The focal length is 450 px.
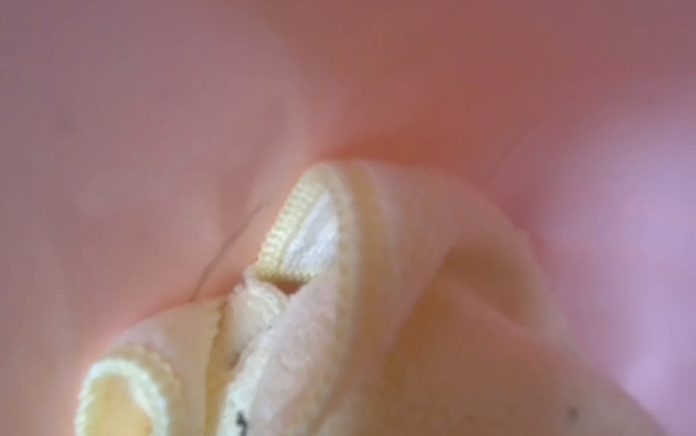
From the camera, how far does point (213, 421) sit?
84 millimetres

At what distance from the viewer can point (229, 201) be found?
9.5 centimetres

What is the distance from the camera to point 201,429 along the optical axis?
0.08m

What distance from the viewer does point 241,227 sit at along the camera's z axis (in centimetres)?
9.7

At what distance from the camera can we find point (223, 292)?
0.325ft
